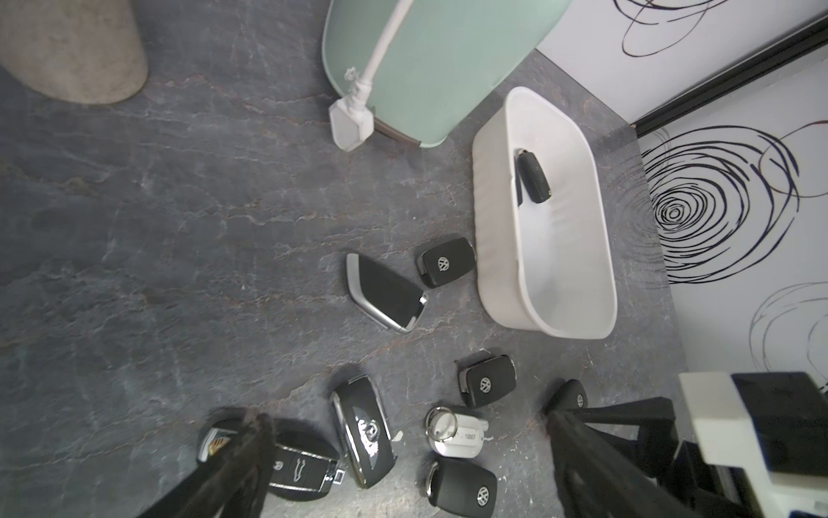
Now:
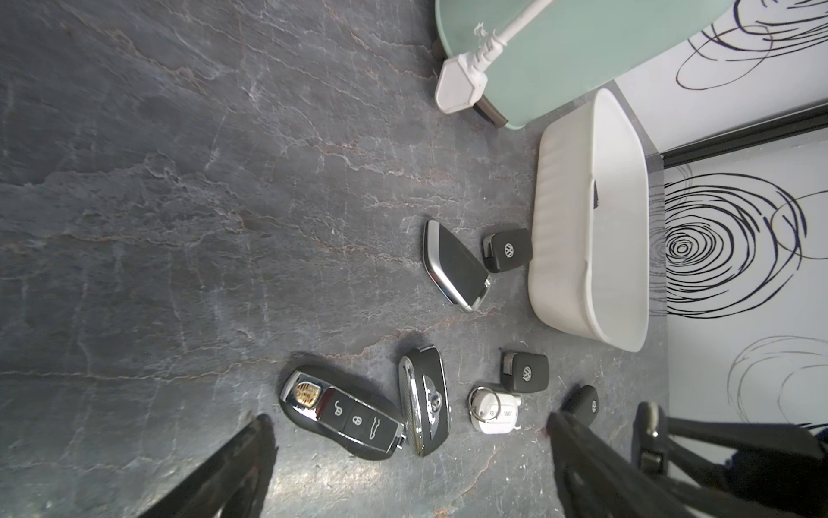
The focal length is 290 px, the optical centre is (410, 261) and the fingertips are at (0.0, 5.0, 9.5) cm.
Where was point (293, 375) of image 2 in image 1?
[210, 433]
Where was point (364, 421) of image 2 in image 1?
[285, 465]
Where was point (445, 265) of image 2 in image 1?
[369, 294]
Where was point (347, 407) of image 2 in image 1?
[266, 454]
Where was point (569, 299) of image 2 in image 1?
[512, 300]
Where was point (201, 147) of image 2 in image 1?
[97, 243]
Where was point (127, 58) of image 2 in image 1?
[16, 184]
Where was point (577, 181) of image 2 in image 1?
[501, 183]
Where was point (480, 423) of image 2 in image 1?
[436, 444]
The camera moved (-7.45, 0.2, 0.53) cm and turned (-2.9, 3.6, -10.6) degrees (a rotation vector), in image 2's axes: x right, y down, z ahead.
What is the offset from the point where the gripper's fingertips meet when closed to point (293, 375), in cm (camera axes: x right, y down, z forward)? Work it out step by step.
In image 1: (210, 433)
Lens distortion: small
Corrected for the turn = (210, 433) rotated by (2.9, -3.6, 10.6) degrees = (159, 380)
Shift in x = 159 − 293 = -134 px
Pixels from centre = 159 − 410 = -251 px
Depth = (focal length × move right − pixels from centre × move ahead) ÷ shift = (290 × (-7.45) − (-251) × 0.53) ÷ (-134) = (-2160.5 − (-133.03)) ÷ (-134) = -2027.47 ÷ (-134) = 15.1 cm
Right of the camera ≈ -6.1 cm
Down from the camera ≈ 5.6 cm
From the fingertips = (right, down, depth) − fingertips = (-6.1, 5.6, 15.1) − (0.0, 5.0, 9.5) = (-6.1, 0.6, 5.6) cm
Is that point where the fingertips would close? no
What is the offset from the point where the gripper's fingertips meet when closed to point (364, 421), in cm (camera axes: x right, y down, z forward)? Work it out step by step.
In image 1: (285, 465)
Lens distortion: small
Corrected for the turn = (285, 465) rotated by (2.9, -3.6, 10.6) degrees = (233, 422)
Shift in x = 233 − 364 = -131 px
Pixels from centre = 233 − 410 = -177 px
Depth = (focal length × move right − pixels from centre × move ahead) ÷ shift = (290 × (-7.45) − (-177) × 0.53) ÷ (-131) = (-2160.5 − (-93.81)) ÷ (-131) = -2066.69 ÷ (-131) = 15.8 cm
Right of the camera ≈ -2.5 cm
Down from the camera ≈ 8.2 cm
From the fingertips = (right, down, depth) − fingertips = (-2.5, 8.2, 15.8) − (0.0, 5.0, 9.5) = (-2.5, 3.2, 6.3) cm
Is that point where the fingertips would close? no
